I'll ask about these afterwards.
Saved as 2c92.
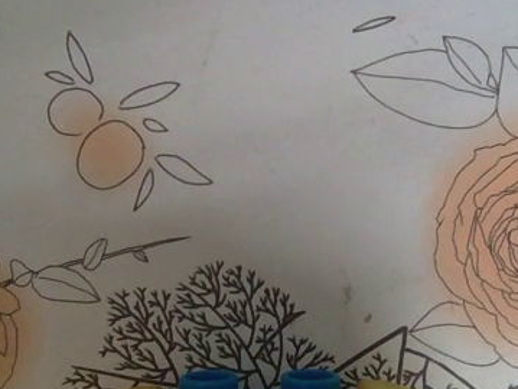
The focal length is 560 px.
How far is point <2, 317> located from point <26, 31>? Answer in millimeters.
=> 51 mm
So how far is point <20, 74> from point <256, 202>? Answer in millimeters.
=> 48 mm
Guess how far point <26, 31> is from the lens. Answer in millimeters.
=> 101 mm
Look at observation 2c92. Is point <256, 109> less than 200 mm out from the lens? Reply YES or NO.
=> YES
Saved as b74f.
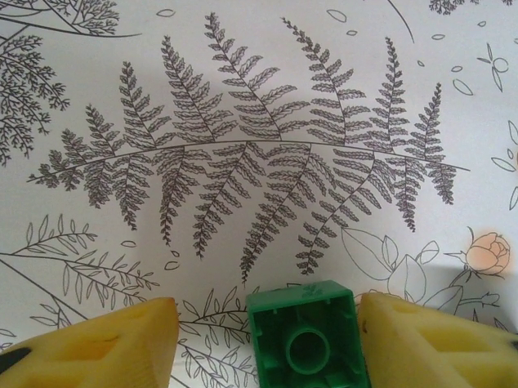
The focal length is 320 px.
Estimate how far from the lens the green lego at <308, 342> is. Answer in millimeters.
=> 98 mm
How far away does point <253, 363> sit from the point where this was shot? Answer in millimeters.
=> 112 mm
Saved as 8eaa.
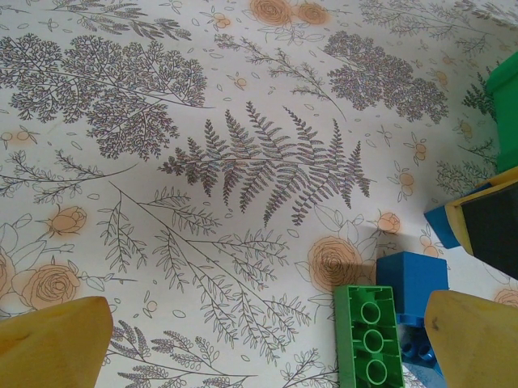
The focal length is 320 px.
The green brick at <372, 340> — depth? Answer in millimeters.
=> 190 mm
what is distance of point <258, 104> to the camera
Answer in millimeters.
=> 253 mm
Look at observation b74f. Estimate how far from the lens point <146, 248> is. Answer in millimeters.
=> 113 mm
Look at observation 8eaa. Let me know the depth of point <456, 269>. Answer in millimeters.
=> 238 mm
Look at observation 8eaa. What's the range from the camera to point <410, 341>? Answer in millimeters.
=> 207 mm
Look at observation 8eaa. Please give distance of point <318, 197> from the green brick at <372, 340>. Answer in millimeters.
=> 100 mm
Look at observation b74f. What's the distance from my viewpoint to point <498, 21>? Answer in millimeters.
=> 135 mm
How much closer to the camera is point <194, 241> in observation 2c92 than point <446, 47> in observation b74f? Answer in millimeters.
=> 34 mm
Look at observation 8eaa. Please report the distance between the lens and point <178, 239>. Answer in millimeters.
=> 203 mm
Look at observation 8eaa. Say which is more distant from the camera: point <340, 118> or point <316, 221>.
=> point <340, 118>
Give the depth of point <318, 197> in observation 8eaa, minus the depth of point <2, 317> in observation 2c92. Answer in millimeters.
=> 139 mm
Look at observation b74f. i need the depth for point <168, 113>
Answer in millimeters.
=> 119 mm
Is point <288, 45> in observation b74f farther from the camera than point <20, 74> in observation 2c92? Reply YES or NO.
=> YES
